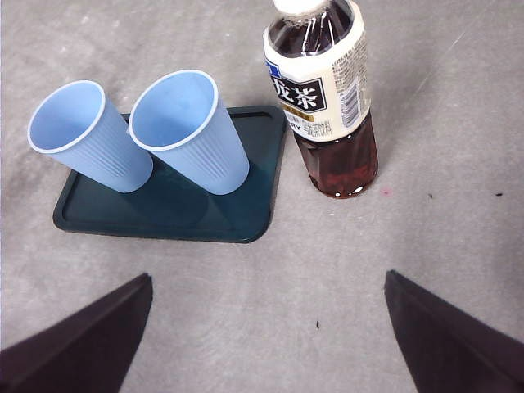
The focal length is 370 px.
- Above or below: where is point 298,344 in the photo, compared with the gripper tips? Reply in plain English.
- Point 298,344 appears below the gripper tips in the photo.
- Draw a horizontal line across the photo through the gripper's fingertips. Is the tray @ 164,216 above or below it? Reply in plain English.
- The tray @ 164,216 appears above the gripper's fingertips in the photo.
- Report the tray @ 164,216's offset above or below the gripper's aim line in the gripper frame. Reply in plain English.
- Move 91 millimeters down.
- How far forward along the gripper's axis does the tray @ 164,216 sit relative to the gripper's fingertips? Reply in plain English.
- Looks like 254 millimeters.
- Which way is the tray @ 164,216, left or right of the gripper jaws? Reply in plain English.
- Looks like left.
